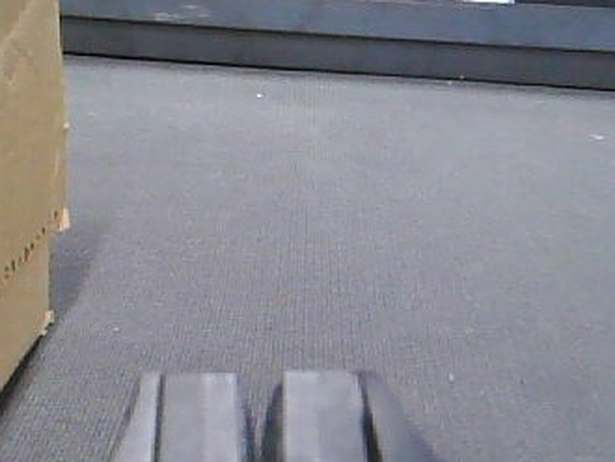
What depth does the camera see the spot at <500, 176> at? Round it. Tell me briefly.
0.71 meters or so.
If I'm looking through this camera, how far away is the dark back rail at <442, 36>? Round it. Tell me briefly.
It's about 1.04 meters away.
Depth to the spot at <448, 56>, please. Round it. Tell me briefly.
Somewhere near 1.05 meters.
